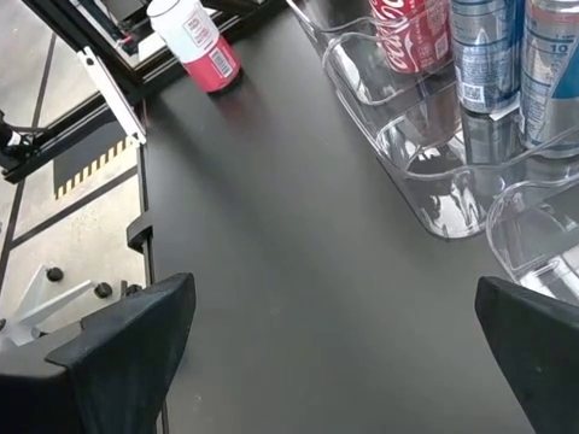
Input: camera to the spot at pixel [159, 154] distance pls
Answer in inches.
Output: 21.3
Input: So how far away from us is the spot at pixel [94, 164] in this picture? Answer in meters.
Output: 2.401
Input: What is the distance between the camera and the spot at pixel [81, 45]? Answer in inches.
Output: 22.3
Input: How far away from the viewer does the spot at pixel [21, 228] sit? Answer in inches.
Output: 94.7
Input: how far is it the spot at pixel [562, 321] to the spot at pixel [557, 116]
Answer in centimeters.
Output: 23.6
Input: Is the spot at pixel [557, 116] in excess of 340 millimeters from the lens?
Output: no
